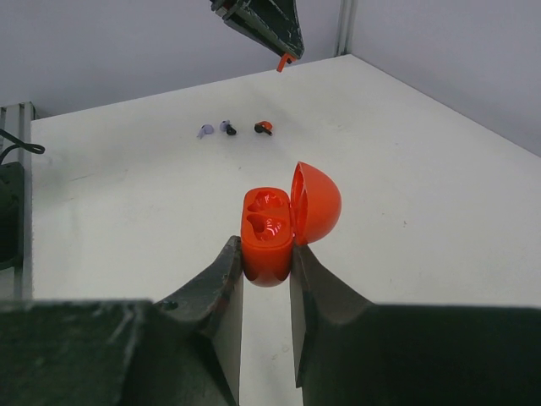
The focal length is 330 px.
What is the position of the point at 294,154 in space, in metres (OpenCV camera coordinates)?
(0.035, -0.078, 0.505)

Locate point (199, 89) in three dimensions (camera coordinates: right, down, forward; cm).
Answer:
(-14.7, -23.4, 66.1)

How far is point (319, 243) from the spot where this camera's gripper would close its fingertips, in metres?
0.241

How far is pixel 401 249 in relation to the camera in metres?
0.377

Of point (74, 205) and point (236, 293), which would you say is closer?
point (236, 293)

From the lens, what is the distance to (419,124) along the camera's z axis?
57.5 cm

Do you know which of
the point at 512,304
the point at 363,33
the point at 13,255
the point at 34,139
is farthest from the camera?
the point at 363,33

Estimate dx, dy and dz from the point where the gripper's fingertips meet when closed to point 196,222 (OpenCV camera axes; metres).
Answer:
(-0.091, 0.003, 0.254)

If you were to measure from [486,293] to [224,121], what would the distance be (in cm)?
43.3

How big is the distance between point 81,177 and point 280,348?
0.364 metres

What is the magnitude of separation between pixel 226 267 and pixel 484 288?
1.122 ft

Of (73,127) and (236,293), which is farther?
(73,127)

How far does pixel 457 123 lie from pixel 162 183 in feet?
1.672

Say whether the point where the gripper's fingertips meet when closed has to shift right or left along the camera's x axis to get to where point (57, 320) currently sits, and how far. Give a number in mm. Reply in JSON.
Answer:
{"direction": "left", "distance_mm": 20}

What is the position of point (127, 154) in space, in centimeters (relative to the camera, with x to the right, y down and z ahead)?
(-22.2, -7.8, 50.2)

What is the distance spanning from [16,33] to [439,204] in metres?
0.725

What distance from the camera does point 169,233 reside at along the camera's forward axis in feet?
1.280

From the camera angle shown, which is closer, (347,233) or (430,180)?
(347,233)

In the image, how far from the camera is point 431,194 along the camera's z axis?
44.6cm

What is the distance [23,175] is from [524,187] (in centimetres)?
70.6

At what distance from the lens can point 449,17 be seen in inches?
23.34

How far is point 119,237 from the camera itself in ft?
1.263

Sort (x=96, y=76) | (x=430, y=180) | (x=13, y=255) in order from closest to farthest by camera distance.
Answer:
1. (x=13, y=255)
2. (x=430, y=180)
3. (x=96, y=76)

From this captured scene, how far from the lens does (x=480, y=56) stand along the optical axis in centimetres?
56.7

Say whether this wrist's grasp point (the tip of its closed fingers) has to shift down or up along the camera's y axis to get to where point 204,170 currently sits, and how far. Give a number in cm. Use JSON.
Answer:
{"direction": "up", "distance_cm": 6.8}

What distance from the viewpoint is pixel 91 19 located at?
587 millimetres

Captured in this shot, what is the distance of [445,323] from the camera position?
33 millimetres
